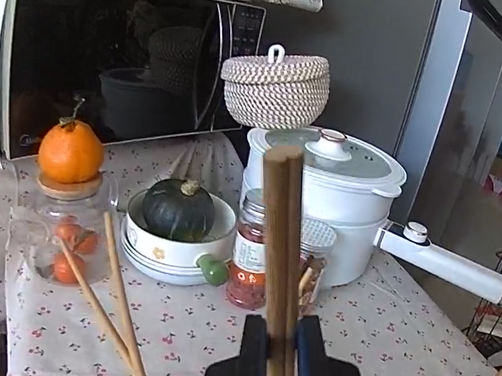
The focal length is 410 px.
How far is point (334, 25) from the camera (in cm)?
79.5
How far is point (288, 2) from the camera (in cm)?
65.5
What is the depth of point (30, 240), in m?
0.440
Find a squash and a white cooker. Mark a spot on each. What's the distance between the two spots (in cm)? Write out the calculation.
Squash: pixel (177, 209), depth ~ 51.4 cm
White cooker: pixel (352, 181), depth ~ 50.2 cm
Difference in the image plane ~ 22.2 cm
Depth difference = 51.4 - 50.2 = 1.2 cm
Distance = sqrt(difference in the image plane**2 + depth difference**2) = sqrt(22.2**2 + 1.2**2) = 22.2 cm
